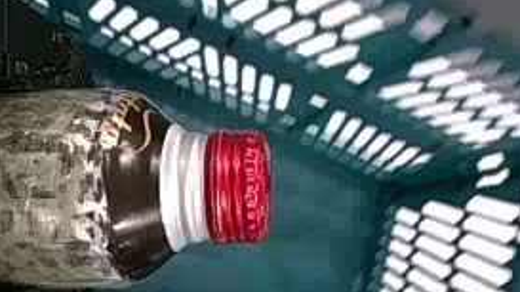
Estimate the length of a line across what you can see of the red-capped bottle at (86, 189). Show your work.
Real size: about 6.6 cm
Opposite edges: (86, 90), (86, 285)
Apparent size = 285 - 90 = 195 px
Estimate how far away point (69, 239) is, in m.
0.13
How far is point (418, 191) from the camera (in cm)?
35.0
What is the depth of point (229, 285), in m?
0.34
